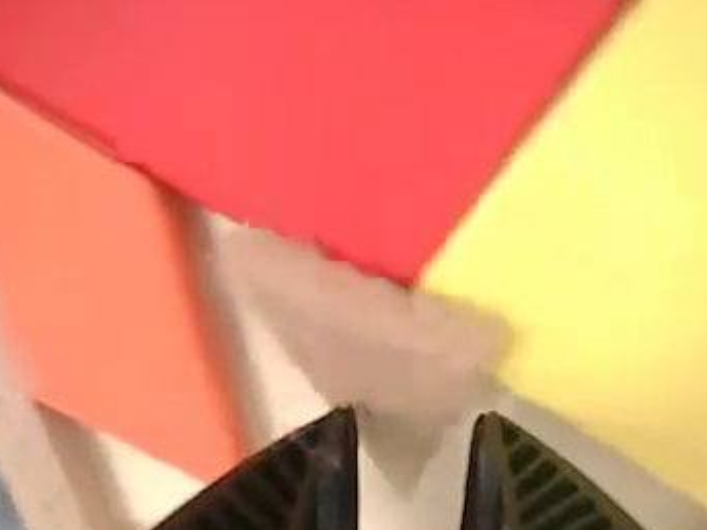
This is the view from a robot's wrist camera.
Operator: Could you check if the surface at <391, 290> is closer to the camera than 8 centimetres? Answer yes or no.
Robot: No
Operator: distance camera the surface at <206, 393>
Roughly is fine. Say it as you would aloud.
Robot: Thirteen centimetres
Operator: how far the surface at <580, 50> from the surface at <179, 457>
Roughly is fine. Say it as you would aloud.
Robot: Eight centimetres
Operator: I'd like to know which is nearer the camera: the surface at <580, 50> or the surface at <179, 457>.
Robot: The surface at <580, 50>
Operator: Find the distance between the surface at <321, 364> and the camera. Roughly is fine. Say it as you would aloud.
Robot: Thirteen centimetres
Operator: Does the surface at <21, 399> fall at a range of less than 30 centimetres from the camera? Answer yes or no.
Robot: Yes
Operator: Estimate the camera's range to the surface at <617, 465>. Roughly is fine. Say it as you would aloud.
Robot: Fourteen centimetres
